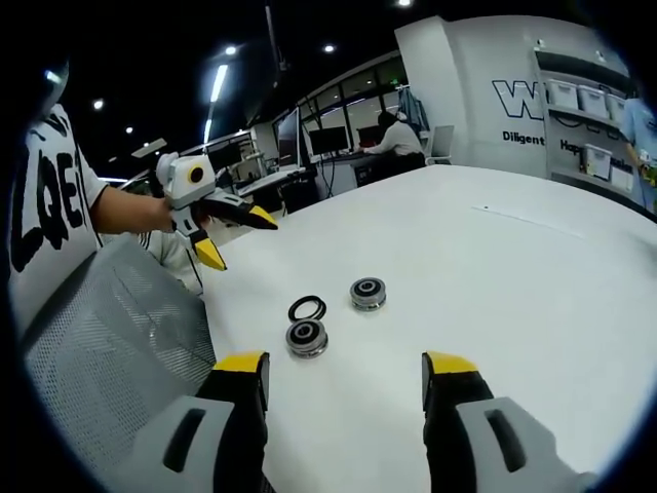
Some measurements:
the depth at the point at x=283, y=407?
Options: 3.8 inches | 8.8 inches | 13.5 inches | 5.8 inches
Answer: 5.8 inches
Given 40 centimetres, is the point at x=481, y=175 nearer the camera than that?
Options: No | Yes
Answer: No
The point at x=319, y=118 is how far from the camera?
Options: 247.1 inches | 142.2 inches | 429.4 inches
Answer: 142.2 inches
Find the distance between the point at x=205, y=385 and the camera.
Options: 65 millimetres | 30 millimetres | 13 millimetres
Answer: 65 millimetres
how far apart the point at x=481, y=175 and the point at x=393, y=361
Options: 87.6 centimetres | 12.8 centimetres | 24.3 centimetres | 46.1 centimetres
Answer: 87.6 centimetres
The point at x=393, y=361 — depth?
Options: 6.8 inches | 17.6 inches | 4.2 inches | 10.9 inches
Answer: 6.8 inches
